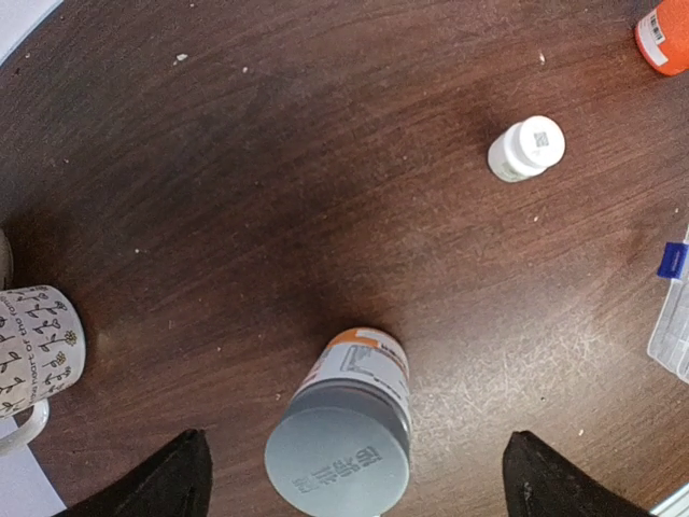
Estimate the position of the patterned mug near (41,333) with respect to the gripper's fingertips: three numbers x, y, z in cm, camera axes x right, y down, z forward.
-21.7, -0.9, 9.1

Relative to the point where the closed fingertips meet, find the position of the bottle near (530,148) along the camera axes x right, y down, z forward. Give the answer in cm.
8.4, -11.2, 6.2

